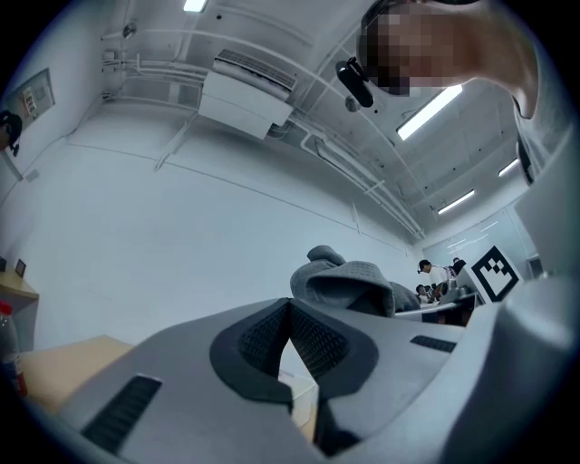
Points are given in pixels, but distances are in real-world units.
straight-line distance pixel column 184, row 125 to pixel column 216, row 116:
39.6cm
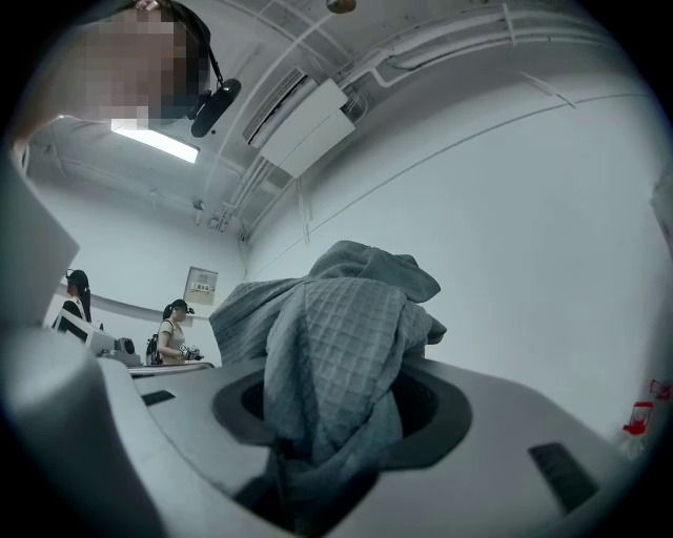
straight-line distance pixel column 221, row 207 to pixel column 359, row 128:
244.7cm
